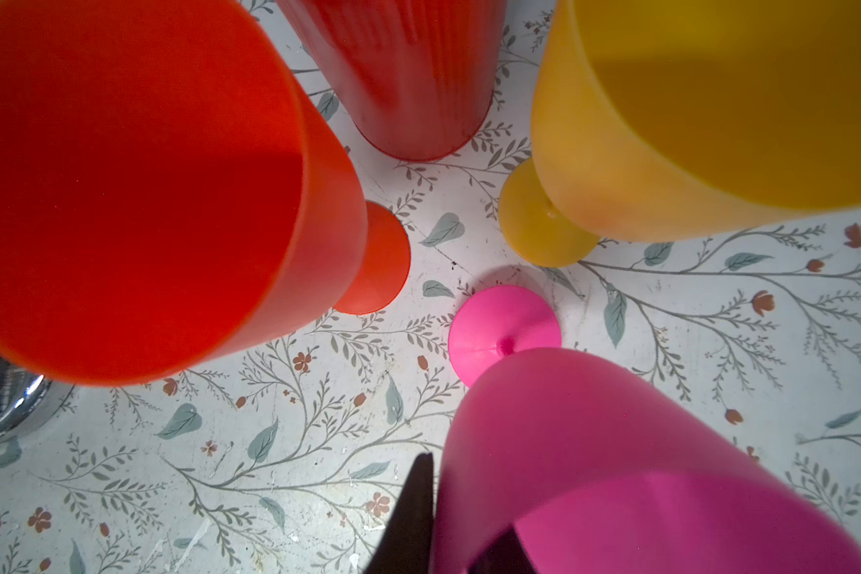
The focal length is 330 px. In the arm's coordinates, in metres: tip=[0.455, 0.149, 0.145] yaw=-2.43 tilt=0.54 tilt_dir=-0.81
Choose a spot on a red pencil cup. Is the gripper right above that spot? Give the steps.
Red pencil cup: pixel (406, 57)
Where the gripper would land: (446, 471)
Gap right in the image ≈ -0.017 m
Gap up in the image ≈ 0.137 m
Image right, in the arm's axes = (cos(yaw), sin(yaw)) = (cos(-2.43), sin(-2.43)) = (-0.757, -0.653)
Image up, in the arm's axes = (-sin(yaw), cos(yaw)) = (0.653, -0.757)
Move = gap right × image right + gap up × image up = -0.017 × (-0.757, -0.653) + 0.137 × (0.653, -0.757) = (0.102, -0.093) m
New position = tip + move = (0.455, 0.149) + (0.102, -0.093) = (0.557, 0.056) m
Distance to move = √(0.102² + (-0.093)²) = 0.138 m
Lined up (within 0.02 m)? 0.138 ≥ 0.02, so no
